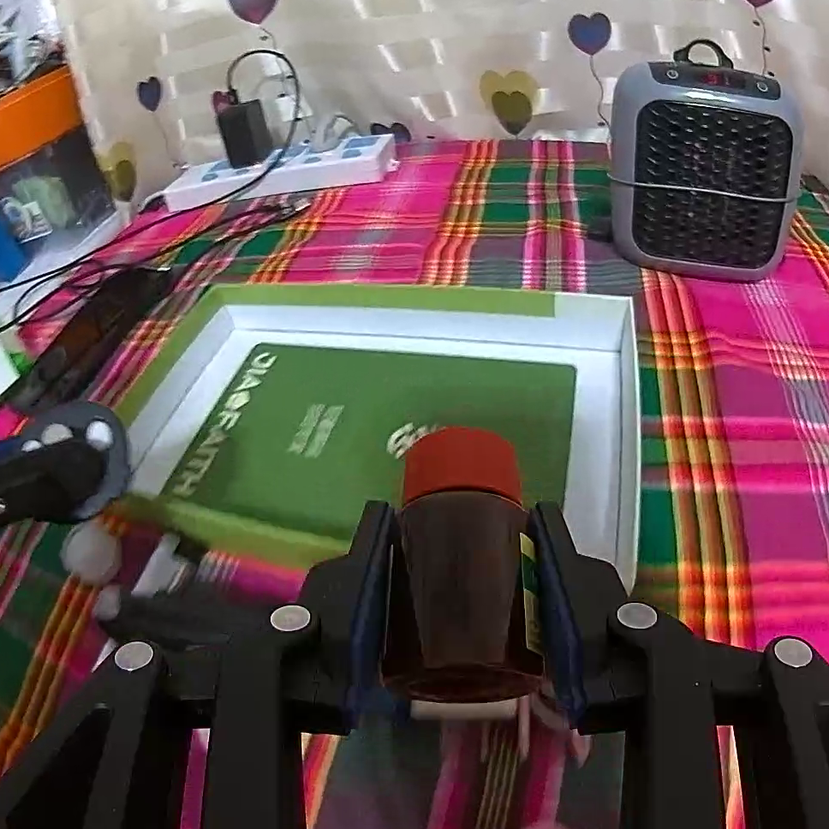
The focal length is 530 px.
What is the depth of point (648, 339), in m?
0.272
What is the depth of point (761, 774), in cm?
5.1
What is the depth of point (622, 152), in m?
0.272
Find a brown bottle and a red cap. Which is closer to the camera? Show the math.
Brown bottle: at (462, 619), depth ≈ 8.5 cm
Red cap: at (448, 457), depth ≈ 11.4 cm
Compare the depths: 8.5 < 11.4
Answer: brown bottle
